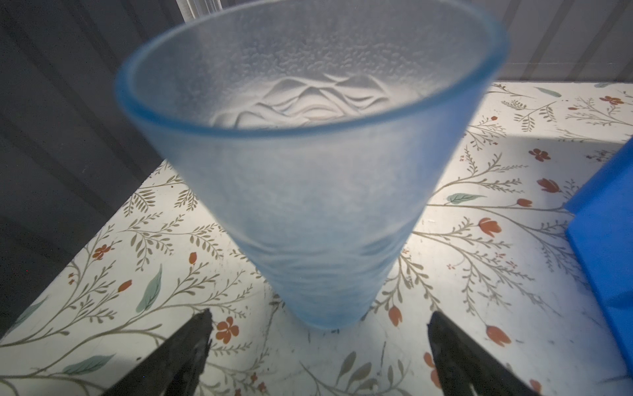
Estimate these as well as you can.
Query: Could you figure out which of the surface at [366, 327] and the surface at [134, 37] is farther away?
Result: the surface at [134, 37]
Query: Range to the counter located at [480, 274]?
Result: 15.0 cm
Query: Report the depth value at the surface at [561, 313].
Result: 13.2 cm
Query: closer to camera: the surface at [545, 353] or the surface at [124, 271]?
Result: the surface at [545, 353]
